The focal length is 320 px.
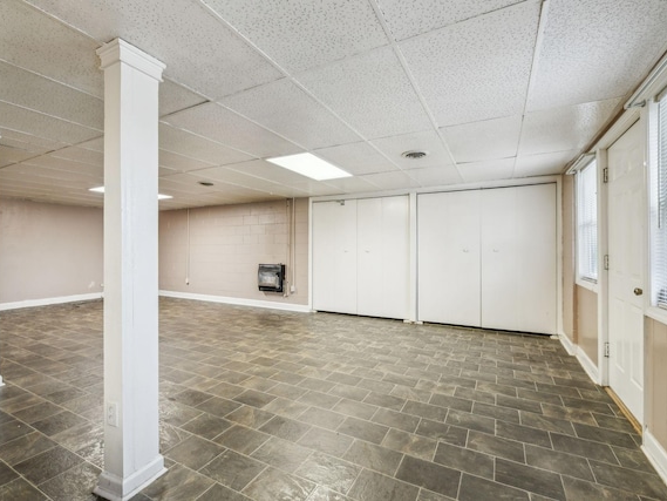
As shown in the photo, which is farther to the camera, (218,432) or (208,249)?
(208,249)

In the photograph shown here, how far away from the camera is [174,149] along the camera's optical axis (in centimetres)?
352

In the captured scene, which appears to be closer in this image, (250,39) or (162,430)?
(250,39)

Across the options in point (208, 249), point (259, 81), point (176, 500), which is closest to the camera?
point (176, 500)

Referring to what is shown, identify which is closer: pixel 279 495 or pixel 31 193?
pixel 279 495

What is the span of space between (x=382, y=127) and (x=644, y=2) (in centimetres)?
176

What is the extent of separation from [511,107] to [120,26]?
265 centimetres

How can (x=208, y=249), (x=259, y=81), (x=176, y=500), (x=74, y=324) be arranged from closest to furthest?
(x=176, y=500), (x=259, y=81), (x=74, y=324), (x=208, y=249)

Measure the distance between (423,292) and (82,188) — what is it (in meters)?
6.50

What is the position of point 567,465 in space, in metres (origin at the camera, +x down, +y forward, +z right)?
(1.32, 1.98, 1.44)

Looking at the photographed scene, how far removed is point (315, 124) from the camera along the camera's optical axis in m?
2.86

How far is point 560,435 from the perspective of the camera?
2288mm

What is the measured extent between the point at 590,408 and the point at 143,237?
3.59m

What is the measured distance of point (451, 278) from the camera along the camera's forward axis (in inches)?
219

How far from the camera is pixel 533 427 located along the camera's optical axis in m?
2.39

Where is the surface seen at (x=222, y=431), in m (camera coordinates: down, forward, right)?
(1.32, 2.29, -0.82)

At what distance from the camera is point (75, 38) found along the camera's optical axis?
1.62 m

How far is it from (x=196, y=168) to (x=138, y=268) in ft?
10.1

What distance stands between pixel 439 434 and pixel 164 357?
328 cm

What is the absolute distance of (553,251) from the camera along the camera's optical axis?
4.91 meters

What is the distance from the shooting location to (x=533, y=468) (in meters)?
1.94

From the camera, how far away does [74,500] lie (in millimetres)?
1621

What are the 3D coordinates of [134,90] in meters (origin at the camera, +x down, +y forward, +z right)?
(-0.87, 1.70, -1.09)
